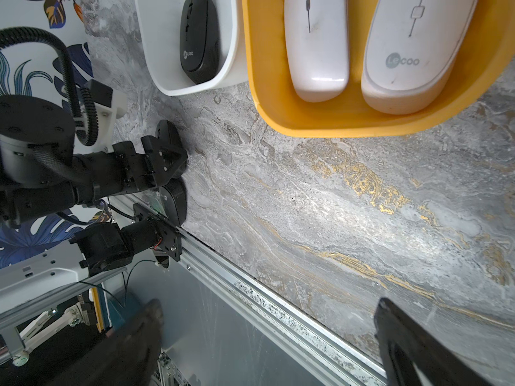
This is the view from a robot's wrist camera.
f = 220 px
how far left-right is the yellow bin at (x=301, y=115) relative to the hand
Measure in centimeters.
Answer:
2.5 centimeters right
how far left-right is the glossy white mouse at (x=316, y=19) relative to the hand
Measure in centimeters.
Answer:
3.4 centimeters right
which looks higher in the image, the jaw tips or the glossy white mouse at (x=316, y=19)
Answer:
the glossy white mouse at (x=316, y=19)
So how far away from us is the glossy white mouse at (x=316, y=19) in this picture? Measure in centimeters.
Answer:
approximately 17.4 centimeters
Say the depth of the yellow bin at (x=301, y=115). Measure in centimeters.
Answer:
approximately 20.1 centimeters
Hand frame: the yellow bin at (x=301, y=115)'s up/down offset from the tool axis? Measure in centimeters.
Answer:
5.5 centimeters up
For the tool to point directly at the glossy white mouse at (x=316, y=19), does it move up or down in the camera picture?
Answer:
up
